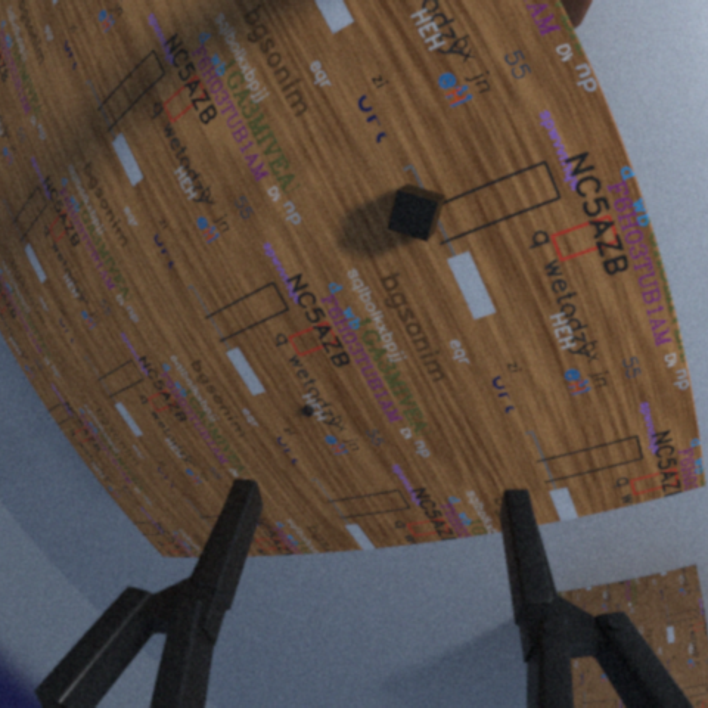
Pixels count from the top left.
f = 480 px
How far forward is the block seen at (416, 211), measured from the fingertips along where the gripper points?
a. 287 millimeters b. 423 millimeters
a. 287 millimeters
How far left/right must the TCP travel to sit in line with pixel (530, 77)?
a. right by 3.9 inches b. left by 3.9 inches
a. right by 3.9 inches
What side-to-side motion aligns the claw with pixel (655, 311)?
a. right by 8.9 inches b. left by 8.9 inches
a. right by 8.9 inches
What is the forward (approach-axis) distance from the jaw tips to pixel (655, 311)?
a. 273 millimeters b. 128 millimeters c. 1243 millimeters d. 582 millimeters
a. 273 millimeters
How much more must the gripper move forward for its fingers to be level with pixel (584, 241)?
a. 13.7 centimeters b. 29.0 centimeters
b. 29.0 centimeters
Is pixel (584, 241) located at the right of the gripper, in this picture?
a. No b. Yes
b. Yes
